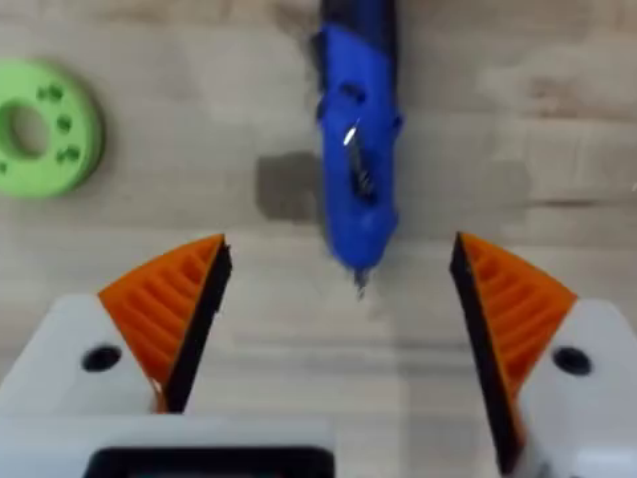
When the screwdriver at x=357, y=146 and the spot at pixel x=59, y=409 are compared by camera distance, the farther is the screwdriver at x=357, y=146.
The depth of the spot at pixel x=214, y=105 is 338 mm.
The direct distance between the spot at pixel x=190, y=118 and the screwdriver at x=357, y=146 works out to 126 mm.
